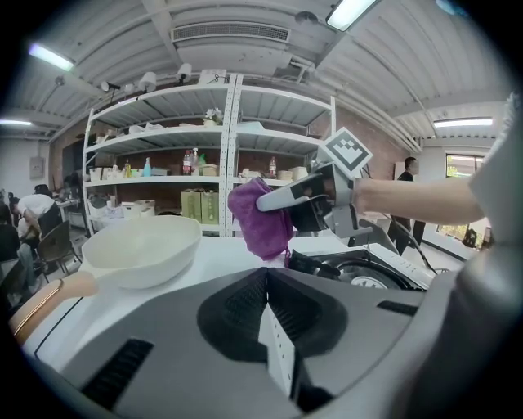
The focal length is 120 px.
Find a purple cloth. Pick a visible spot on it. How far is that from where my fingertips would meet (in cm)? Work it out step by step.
Where the fingertips would meet: at (272, 266), depth ≈ 11.0 cm
Purple cloth: at (267, 232), depth ≈ 20.0 cm
Ahead = object depth - fingertip depth = 20.0 - 11.0 = 9.0 cm
Right of the fingertips ≈ -0.2 cm
Down from the fingertips ≈ -1.6 cm
Straight-line distance = √(ahead² + right² + down²) = √(9.0² + (-0.2)² + (-1.6)²) = 9.1 cm
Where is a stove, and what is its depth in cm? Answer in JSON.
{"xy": [371, 267], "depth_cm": 17.3}
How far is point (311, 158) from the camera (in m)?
1.485
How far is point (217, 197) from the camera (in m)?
1.039
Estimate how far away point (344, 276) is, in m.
0.161
